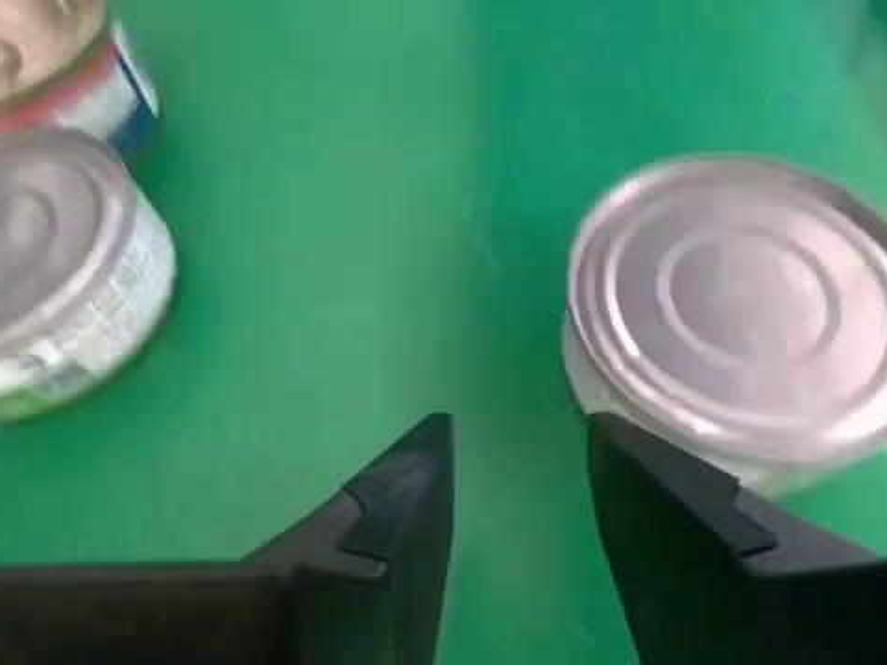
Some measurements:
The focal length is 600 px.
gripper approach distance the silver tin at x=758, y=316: 3 cm.
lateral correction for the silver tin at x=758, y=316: Right.
